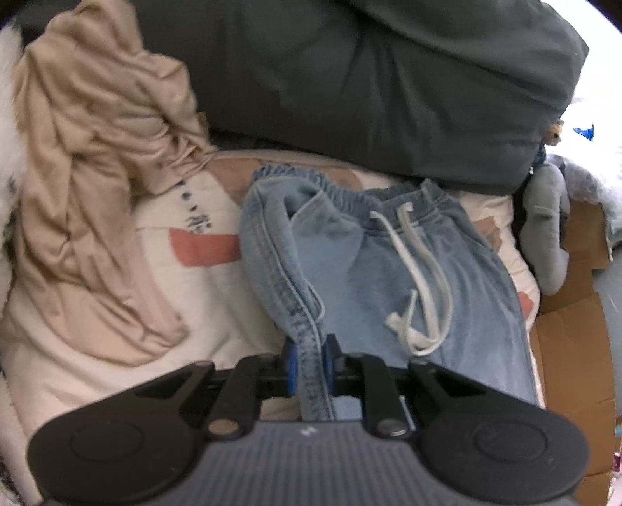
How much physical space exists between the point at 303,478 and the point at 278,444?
1.1cm

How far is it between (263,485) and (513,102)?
33.9 centimetres

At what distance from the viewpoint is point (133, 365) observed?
16.0 cm

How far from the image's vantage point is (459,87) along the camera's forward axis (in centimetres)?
21.1

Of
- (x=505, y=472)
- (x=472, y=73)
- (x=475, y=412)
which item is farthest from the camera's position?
(x=472, y=73)

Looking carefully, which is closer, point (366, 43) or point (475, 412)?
point (475, 412)

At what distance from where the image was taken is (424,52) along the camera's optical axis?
0.194m

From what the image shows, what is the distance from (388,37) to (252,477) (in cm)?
29.5

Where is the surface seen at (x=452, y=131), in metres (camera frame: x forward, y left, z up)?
(0.249, -0.143, 0.133)

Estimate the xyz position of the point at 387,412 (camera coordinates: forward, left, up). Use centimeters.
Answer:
(6.2, -1.8, -3.6)

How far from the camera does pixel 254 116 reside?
24.4 centimetres

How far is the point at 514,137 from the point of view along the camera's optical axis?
0.239 metres

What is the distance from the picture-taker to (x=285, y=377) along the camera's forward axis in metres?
0.090

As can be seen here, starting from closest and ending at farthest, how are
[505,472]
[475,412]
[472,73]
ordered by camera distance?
[505,472] → [475,412] → [472,73]

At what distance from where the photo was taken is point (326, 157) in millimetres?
283

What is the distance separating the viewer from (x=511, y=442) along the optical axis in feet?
0.138

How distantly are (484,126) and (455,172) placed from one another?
65 millimetres

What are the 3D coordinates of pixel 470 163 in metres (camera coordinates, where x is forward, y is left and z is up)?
(0.275, -0.176, 0.111)

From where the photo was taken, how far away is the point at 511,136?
0.239 metres

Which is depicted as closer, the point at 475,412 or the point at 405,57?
the point at 475,412

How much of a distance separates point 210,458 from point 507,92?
0.338 metres
